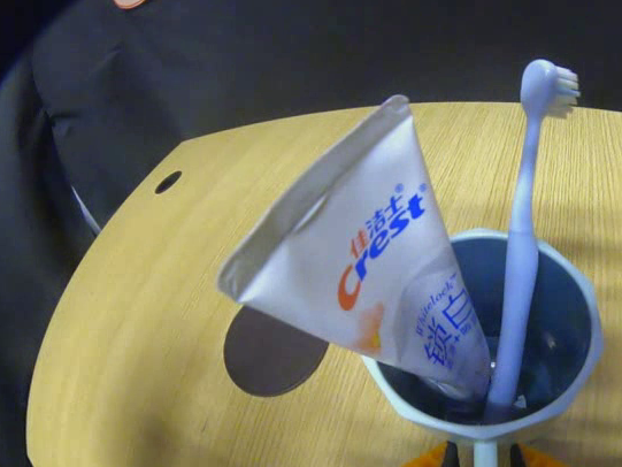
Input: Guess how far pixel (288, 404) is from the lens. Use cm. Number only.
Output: 22.5
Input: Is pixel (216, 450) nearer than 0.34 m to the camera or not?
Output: Yes
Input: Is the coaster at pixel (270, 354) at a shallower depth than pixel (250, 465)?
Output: No
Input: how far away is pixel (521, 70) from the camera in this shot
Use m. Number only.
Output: 0.289
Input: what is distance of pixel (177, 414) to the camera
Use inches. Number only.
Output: 10.7
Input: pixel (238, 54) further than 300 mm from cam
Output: Yes
